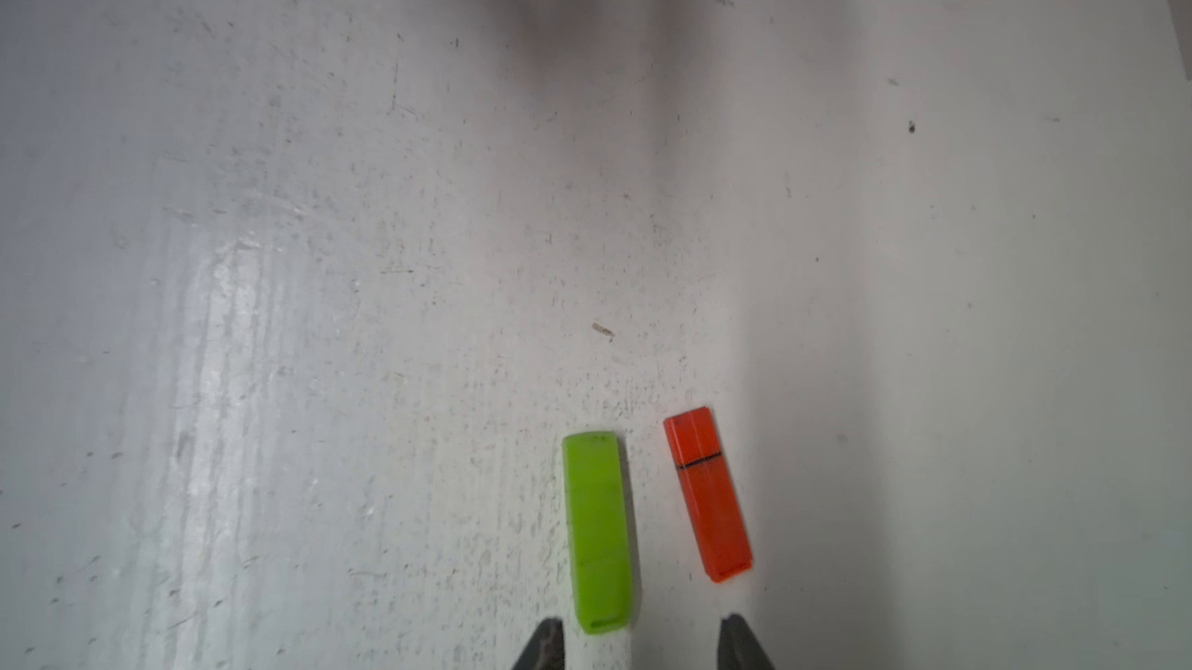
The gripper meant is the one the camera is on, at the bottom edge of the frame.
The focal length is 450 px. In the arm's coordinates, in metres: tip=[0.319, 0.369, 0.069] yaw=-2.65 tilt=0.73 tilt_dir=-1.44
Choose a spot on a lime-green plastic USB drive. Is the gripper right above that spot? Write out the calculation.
Lime-green plastic USB drive: pixel (600, 535)
Spot straight below the gripper: (597, 590)
Gap right in the picture ≈ 0.000 m
Gap up in the picture ≈ 0.015 m
Picture right, in the arm's axes = (cos(yaw), sin(yaw)) = (cos(-2.65), sin(-2.65)) = (-0.882, -0.472)
Picture up, in the arm's axes = (-sin(yaw), cos(yaw)) = (0.472, -0.882)
Move = gap right × picture right + gap up × picture up = 0.000 × (-0.882, -0.472) + 0.015 × (0.472, -0.882) = (0.007, -0.013) m
Goal = tip + move = (0.319, 0.369) + (0.007, -0.013) = (0.326, 0.356) m
Length of the move = √(0.007² + (-0.013)²) = 0.015 m
Lined up (within 0.02 m)? 0.015 < 0.02, so yes
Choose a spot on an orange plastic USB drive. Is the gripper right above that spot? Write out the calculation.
Orange plastic USB drive: pixel (707, 496)
Spot straight below the gripper: (597, 590)
Gap right in the picture ≈ 0.038 m
Gap up in the picture ≈ 0.026 m
Picture right, in the arm's axes = (cos(yaw), sin(yaw)) = (cos(-2.65), sin(-2.65)) = (-0.882, -0.472)
Picture up, in the arm's axes = (-sin(yaw), cos(yaw)) = (0.472, -0.882)
Move = gap right × picture right + gap up × picture up = 0.038 × (-0.882, -0.472) + 0.026 × (0.472, -0.882) = (-0.021, -0.041) m
Goal = tip + move = (0.319, 0.369) + (-0.021, -0.041) = (0.298, 0.328) m
Length of the move = √((-0.021)² + (-0.041)²) = 0.046 m
Lined up (within 0.02 m)? 0.046 ≥ 0.02, so no
